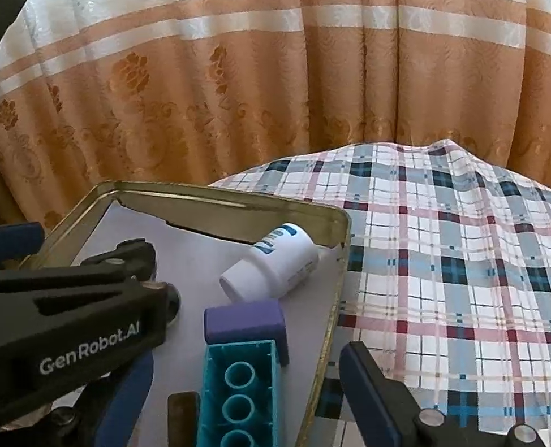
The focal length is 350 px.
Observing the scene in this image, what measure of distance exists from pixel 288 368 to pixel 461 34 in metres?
0.469

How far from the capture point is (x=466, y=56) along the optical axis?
1.282 ft

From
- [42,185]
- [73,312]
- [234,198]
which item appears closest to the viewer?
[73,312]

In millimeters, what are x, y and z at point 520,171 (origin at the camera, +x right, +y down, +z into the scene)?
(414, -97, 475)

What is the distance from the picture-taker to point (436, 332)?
19.7cm

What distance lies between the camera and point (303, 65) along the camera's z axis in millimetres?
476

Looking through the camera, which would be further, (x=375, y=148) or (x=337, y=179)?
(x=375, y=148)

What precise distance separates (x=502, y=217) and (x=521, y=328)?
11.3 centimetres

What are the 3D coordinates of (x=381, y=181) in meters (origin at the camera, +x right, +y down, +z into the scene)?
(0.097, -0.040, 0.309)

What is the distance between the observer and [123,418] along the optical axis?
7.8 cm

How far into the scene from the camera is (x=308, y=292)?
0.688 ft

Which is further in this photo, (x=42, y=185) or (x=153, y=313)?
(x=42, y=185)

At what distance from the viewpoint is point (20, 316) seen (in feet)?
0.189

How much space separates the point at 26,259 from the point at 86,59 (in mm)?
534

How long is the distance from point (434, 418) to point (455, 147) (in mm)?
333

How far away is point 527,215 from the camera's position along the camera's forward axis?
26.1cm

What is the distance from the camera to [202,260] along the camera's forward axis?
0.244m

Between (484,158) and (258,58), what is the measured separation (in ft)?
1.246

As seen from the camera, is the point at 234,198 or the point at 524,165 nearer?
the point at 234,198

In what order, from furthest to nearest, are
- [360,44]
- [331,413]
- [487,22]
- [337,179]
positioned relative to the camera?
[360,44]
[487,22]
[337,179]
[331,413]

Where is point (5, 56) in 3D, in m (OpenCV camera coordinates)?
(-0.607, -0.413, 0.555)

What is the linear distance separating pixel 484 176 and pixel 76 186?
0.894 meters

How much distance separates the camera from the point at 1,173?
0.735 meters
